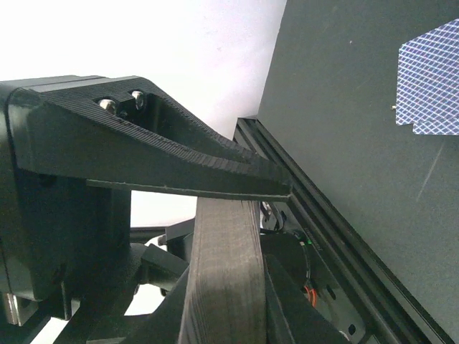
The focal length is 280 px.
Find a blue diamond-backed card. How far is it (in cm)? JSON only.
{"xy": [427, 80], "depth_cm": 19.3}
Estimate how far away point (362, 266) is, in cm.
24.4
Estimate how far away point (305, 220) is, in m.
0.319
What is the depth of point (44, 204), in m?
0.087
